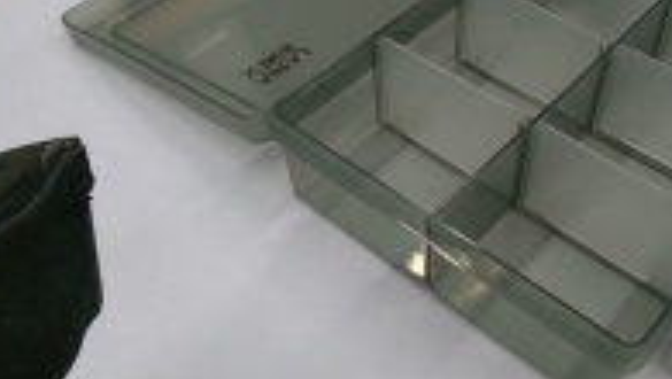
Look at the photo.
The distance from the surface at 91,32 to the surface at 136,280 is 13 cm.
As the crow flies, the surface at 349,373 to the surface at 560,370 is 6 cm.
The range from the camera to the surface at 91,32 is 32 cm.
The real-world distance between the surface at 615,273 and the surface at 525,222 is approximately 3 cm.
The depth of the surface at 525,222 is 25 cm.
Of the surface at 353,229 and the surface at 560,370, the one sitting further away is the surface at 353,229.
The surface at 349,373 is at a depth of 22 cm.
